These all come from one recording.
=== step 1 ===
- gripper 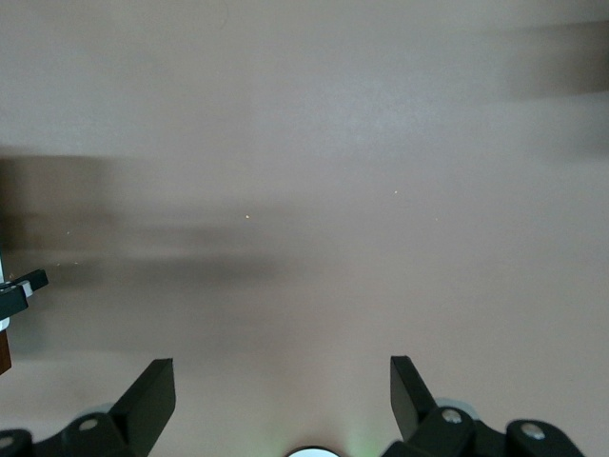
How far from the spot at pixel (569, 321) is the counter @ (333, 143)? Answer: Estimated: 507mm.
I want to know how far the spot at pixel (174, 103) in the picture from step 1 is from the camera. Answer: I'd estimate 575mm.
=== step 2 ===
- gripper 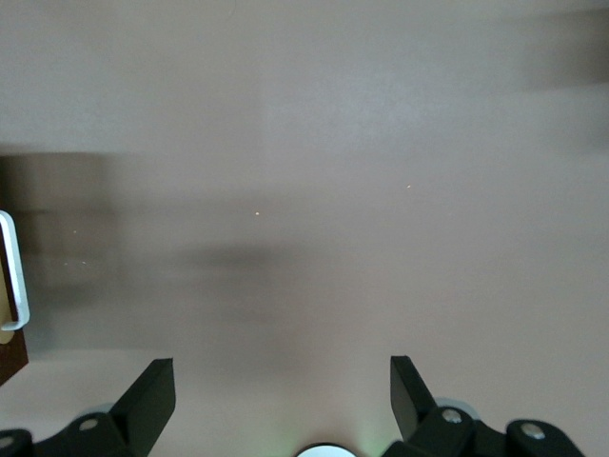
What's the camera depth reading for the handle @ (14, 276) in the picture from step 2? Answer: 485mm from the camera.
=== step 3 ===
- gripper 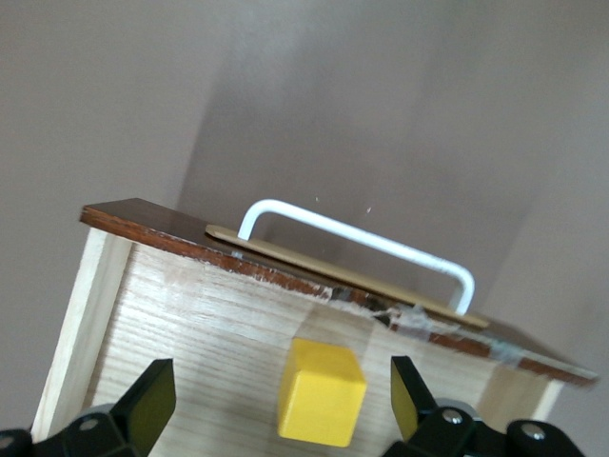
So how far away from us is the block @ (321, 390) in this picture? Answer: It's about 237mm away.
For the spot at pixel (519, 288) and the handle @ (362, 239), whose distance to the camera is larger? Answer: The spot at pixel (519, 288) is the more distant one.
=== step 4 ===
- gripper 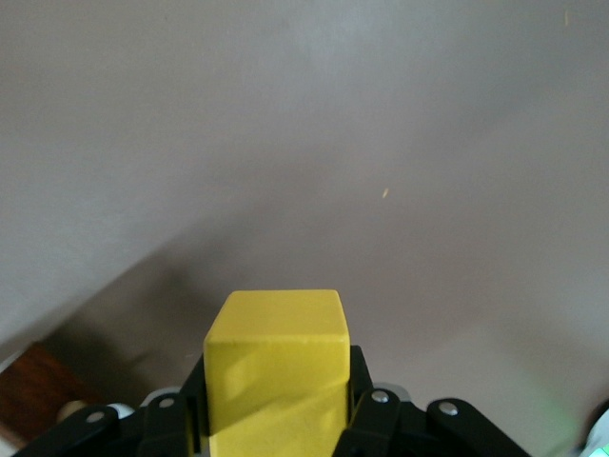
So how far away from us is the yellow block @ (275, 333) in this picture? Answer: 121mm from the camera.
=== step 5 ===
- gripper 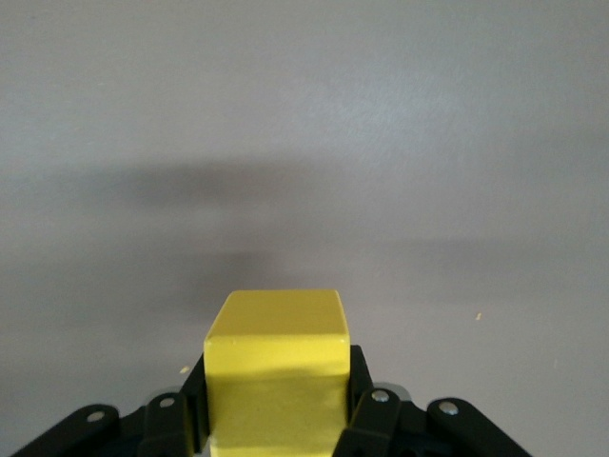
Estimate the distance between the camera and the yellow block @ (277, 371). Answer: About 121mm from the camera.
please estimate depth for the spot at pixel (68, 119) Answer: 258mm.
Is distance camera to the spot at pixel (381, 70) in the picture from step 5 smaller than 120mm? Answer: No
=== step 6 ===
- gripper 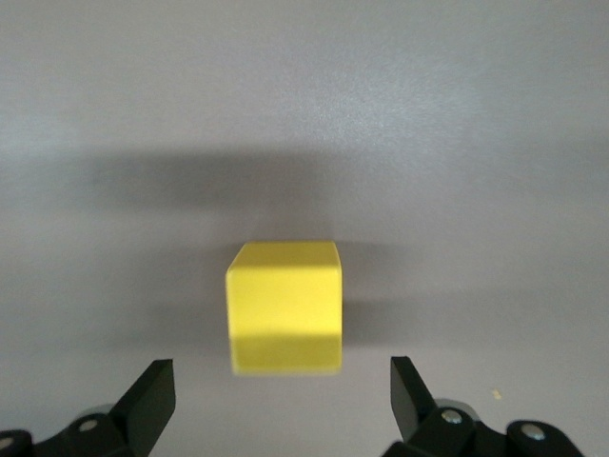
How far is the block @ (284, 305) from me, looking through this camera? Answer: That's 150mm.
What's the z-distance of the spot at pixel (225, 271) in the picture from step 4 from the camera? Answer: It's 421mm away.
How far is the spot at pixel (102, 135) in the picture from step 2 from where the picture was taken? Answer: About 575mm.
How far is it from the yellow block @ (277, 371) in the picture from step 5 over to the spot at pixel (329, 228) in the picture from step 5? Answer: Just about 162mm.
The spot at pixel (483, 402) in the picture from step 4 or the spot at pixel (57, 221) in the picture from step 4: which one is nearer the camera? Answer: Looks like the spot at pixel (57, 221) in the picture from step 4.
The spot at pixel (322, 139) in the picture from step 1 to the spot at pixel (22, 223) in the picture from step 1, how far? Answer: About 527mm.
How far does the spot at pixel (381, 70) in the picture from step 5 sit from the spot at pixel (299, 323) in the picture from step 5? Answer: My estimate is 193mm.
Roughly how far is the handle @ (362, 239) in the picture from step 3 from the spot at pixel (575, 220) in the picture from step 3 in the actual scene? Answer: Best guess: 302mm.
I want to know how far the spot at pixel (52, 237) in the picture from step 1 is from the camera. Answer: Looks like 625mm.
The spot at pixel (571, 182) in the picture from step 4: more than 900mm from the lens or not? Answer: No
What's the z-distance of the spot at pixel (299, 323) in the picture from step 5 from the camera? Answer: 131mm or so.
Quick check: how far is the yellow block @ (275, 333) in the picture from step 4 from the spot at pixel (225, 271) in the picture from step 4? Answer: My estimate is 312mm.
